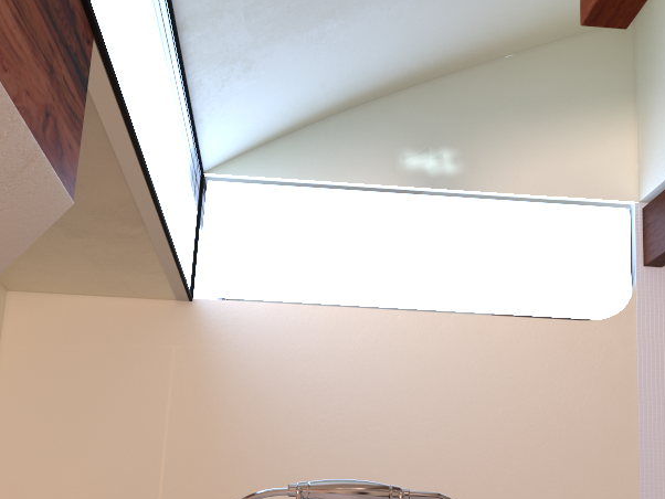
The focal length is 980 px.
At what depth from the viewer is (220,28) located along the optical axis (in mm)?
3451

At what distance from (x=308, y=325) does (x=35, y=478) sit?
4.37 ft

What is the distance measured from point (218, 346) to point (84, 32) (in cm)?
248

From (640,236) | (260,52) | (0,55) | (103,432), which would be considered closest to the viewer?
(0,55)

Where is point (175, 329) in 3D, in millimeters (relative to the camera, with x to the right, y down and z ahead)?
(-692, 354, 4309)

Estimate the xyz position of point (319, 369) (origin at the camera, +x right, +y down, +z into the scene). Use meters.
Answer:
(-0.06, 0.53, 4.30)

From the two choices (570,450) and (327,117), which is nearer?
(570,450)

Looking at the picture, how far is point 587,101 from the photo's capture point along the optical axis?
15.8 ft

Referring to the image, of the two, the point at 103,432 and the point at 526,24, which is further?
the point at 526,24

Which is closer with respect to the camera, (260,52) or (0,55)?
(0,55)

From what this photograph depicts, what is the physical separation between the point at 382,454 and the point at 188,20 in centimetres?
199

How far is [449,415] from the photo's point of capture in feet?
14.0

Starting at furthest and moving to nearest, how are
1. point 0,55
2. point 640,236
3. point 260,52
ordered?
point 640,236 → point 260,52 → point 0,55

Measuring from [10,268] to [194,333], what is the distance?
83 centimetres

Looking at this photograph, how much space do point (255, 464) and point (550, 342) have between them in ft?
4.70

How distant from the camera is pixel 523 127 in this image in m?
4.75

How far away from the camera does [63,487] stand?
13.4ft

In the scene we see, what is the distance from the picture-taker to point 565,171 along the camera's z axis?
15.4ft

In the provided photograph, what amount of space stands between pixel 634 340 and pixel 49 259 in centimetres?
257

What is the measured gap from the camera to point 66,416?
416cm

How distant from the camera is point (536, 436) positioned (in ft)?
14.0

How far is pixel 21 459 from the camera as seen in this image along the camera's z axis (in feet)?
13.4

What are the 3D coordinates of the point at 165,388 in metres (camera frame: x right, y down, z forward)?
(-0.73, 0.60, 4.23)
